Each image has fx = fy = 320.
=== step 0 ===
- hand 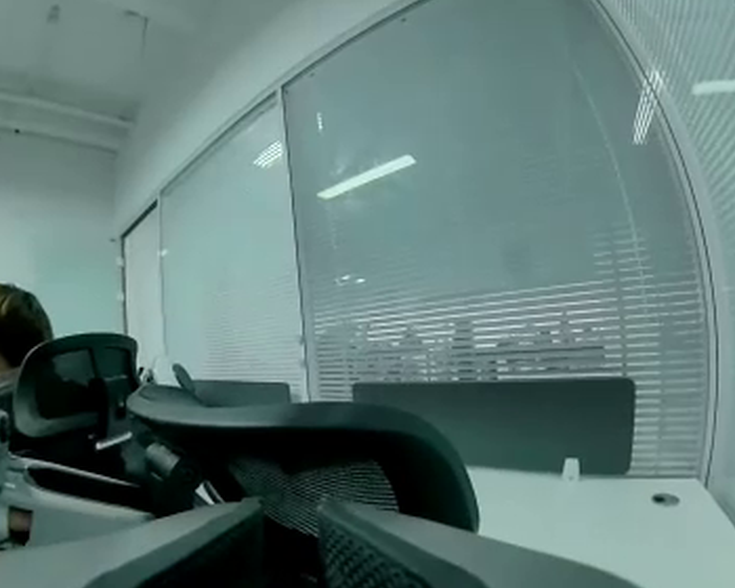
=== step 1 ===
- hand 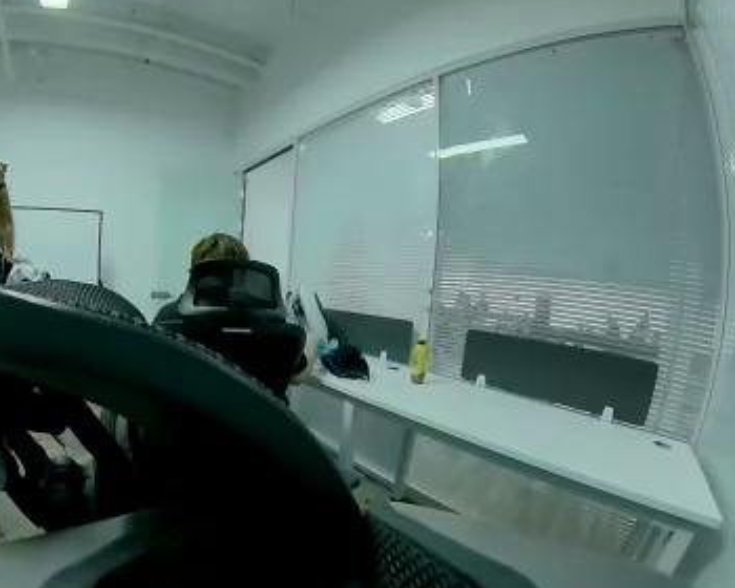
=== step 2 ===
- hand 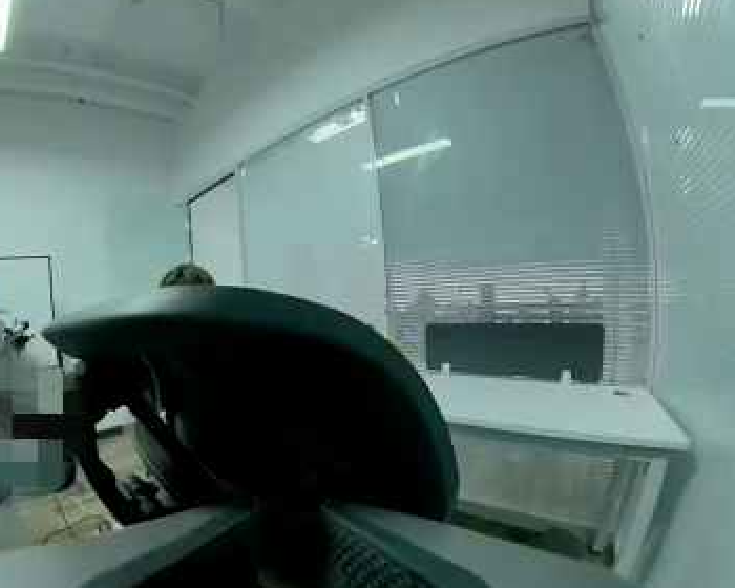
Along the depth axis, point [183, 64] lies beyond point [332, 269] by 0.45 metres.
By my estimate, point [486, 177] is 1.52 metres from the camera.
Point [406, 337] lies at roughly 1.72 metres from the camera.
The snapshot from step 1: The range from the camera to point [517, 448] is 0.82 metres.
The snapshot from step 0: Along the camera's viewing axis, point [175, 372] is 1.26 metres out.
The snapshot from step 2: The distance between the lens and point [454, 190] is 1.59 metres.
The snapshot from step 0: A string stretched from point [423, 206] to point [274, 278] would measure 0.67 metres.
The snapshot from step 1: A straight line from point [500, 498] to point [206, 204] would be 3.38 metres long.
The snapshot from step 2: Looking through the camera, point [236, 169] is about 2.43 metres away.
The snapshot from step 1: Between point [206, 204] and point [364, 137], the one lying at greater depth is point [206, 204].
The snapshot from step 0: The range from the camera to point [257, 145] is 1.44 metres.
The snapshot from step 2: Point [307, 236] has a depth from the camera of 2.09 metres.
